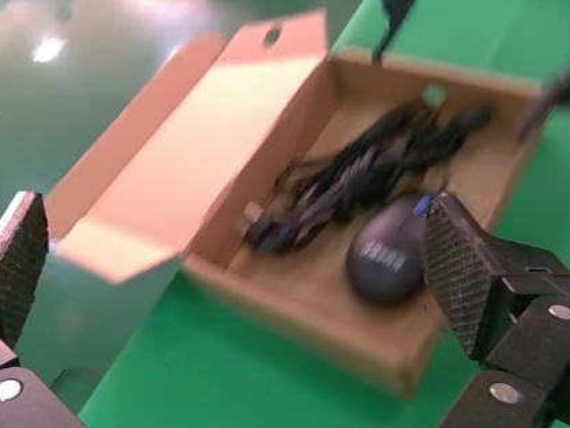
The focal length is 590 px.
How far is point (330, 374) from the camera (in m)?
0.40
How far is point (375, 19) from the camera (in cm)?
59.1
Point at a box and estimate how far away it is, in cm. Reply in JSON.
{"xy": [251, 102], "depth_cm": 56.7}
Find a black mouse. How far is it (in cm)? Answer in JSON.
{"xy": [383, 258], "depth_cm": 40.8}
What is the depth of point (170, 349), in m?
0.46
